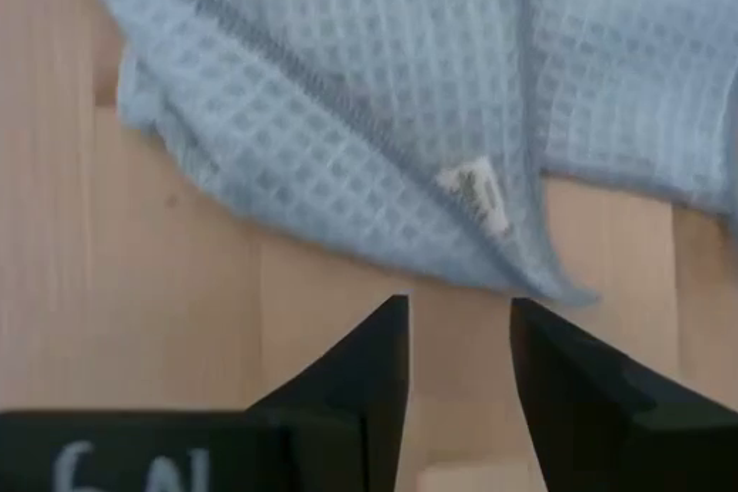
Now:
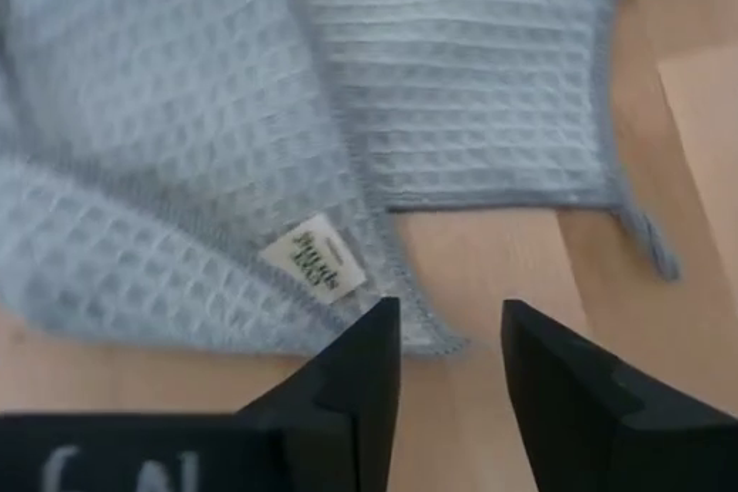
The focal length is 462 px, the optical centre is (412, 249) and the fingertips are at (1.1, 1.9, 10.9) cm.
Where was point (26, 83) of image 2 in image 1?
out of view
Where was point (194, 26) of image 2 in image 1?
out of view
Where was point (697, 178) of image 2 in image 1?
out of view
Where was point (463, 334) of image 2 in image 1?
[590, 292]
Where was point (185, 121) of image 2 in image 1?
[384, 38]
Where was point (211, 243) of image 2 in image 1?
[391, 159]
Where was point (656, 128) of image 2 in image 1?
out of view
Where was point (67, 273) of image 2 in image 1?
[269, 155]
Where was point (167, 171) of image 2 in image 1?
[354, 80]
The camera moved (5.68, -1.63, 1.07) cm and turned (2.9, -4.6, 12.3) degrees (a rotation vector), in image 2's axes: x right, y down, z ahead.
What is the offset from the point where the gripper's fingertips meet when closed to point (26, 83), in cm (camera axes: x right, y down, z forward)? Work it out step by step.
In image 1: out of view, so can't triangulate
Estimated depth ≈ 13.3 cm
Right of the camera ≈ -11.3 cm
Down from the camera ≈ -4.9 cm
Offset = (right, down, depth) - fingertips = (-11.3, -4.9, 13.3) - (1.1, 1.9, 10.9) = (-12.4, -6.8, 2.4) cm
If I closed now, would that point be between the fingertips? no
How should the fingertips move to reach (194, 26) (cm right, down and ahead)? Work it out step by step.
In image 1: out of view, so can't triangulate
Estimated depth ≈ 13.4 cm
Right of the camera ≈ -6.4 cm
Down from the camera ≈ -6.6 cm
Offset = (right, down, depth) - fingertips = (-6.4, -6.6, 13.4) - (1.1, 1.9, 10.9) = (-7.5, -8.5, 2.5) cm
If I closed now, would that point be between the fingertips? no
